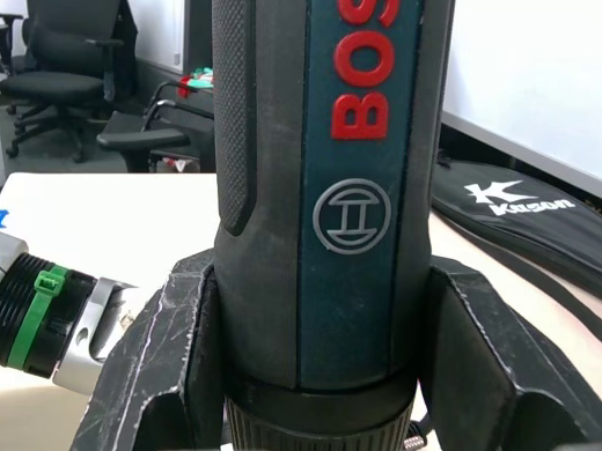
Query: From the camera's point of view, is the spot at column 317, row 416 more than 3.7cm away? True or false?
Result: true
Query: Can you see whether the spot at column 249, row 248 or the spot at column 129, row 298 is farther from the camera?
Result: the spot at column 129, row 298
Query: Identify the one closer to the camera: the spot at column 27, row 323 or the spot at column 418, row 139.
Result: the spot at column 418, row 139
